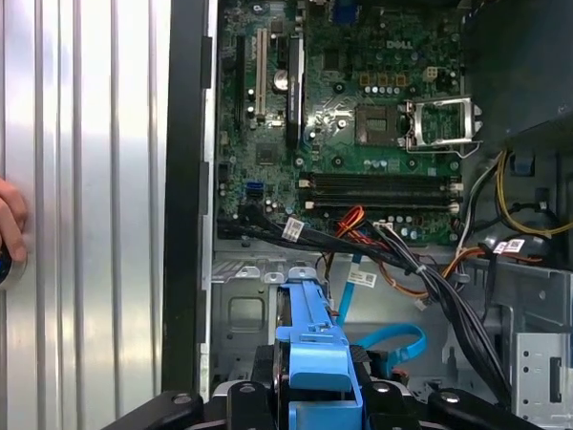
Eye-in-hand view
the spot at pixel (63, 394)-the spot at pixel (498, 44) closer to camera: The spot at pixel (498, 44).
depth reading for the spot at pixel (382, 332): 0.38 m.
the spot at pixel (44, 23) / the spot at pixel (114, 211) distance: 0.21 m.
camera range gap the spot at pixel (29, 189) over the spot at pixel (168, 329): 0.17 m.
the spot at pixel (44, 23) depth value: 0.39 m.
